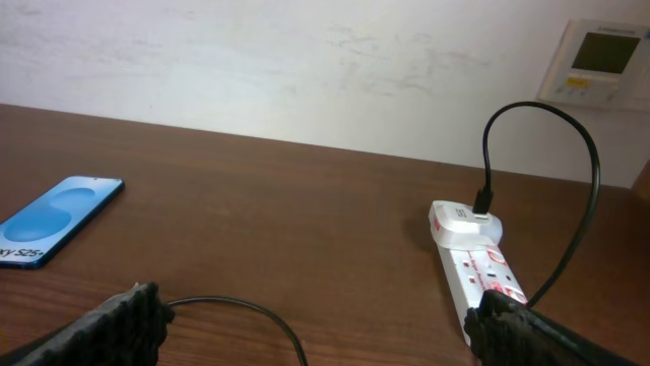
The gripper needs to line up with the phone at 42,228; what side-to-side move does that take?
Left by 29.8 cm
Does the end effector have to travel left to line up with the white adapter at 468,233? True or false?
False
